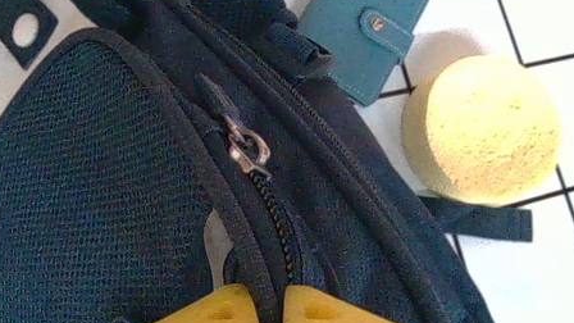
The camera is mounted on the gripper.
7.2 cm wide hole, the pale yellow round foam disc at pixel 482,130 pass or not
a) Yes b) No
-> b
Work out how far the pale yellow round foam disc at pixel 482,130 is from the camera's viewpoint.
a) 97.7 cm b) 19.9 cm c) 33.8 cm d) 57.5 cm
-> c
